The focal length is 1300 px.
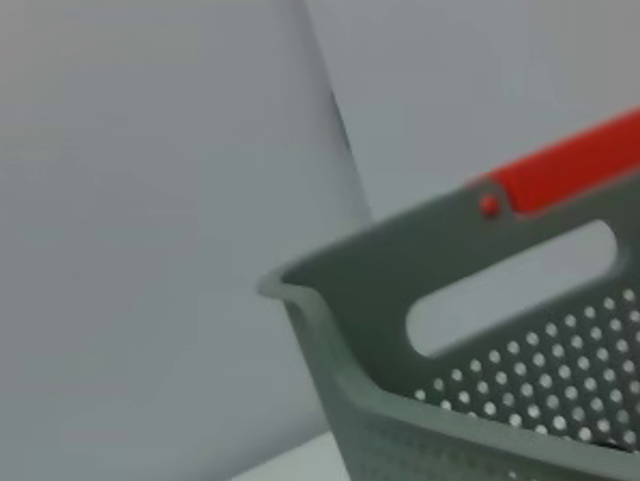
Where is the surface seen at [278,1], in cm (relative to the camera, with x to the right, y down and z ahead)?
(-3.0, -16.5, 92.1)

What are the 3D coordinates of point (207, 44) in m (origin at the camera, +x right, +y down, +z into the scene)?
(-0.077, -0.134, 0.902)

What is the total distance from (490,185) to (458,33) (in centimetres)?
24.1

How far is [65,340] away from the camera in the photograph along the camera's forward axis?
2.877 ft

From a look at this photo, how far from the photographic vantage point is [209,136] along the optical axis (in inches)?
35.76

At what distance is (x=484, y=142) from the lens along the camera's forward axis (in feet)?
2.674

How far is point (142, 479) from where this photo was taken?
907 mm

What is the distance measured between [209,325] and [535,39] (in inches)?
12.29

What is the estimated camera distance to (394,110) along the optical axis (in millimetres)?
882

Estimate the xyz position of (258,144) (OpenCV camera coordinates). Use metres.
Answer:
(-0.043, -0.067, 0.924)

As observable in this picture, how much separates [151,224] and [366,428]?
0.460m

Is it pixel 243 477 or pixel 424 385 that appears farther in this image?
pixel 243 477

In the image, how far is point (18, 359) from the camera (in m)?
0.864

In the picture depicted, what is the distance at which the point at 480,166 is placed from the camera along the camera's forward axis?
0.827 m

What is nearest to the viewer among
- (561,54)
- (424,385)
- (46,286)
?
(424,385)

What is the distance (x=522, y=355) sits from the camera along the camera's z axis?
0.582 metres

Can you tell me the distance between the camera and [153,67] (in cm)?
88.8

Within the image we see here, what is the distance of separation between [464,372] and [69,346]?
0.388 m

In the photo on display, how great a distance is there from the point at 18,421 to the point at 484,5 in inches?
15.93

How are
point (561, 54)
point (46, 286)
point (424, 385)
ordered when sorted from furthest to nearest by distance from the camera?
point (46, 286) > point (561, 54) > point (424, 385)

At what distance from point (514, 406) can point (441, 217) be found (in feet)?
0.298

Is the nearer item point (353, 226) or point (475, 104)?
point (475, 104)
